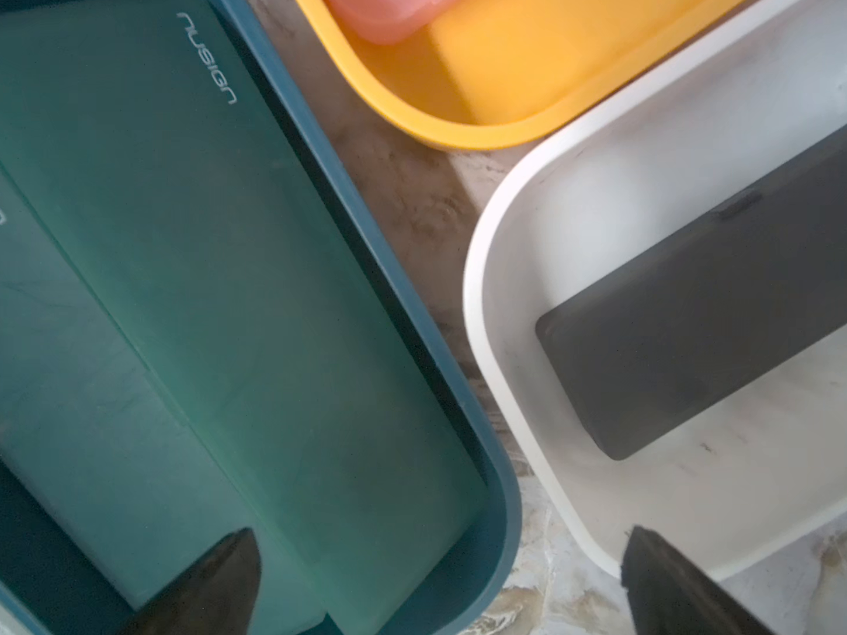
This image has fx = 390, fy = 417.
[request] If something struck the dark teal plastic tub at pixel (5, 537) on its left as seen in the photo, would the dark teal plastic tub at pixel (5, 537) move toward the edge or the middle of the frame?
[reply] the middle
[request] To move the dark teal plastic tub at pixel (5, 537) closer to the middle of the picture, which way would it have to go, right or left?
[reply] right
